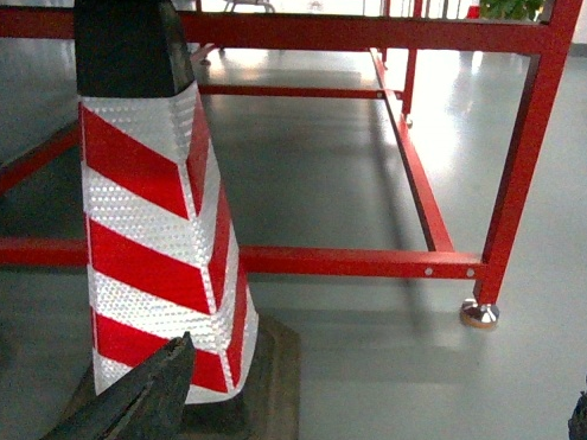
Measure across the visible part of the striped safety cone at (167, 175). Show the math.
True size ≈ 16.2 cm
Edges: (83, 181), (218, 173)
Size in the image = √((218 - 83)² + (181 - 173)²) = 135 px
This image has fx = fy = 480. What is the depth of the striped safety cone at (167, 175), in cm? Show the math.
Depth = focal length · true size / size in the image = 480 · 16.2 / 135 = 57.6 cm
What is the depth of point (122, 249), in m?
0.564
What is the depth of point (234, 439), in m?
0.694
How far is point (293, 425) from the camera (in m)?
0.730
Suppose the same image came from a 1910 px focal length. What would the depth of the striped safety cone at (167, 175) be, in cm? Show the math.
Depth = focal length · true size / size in the image = 1910 · 16.2 / 135 = 229.2 cm
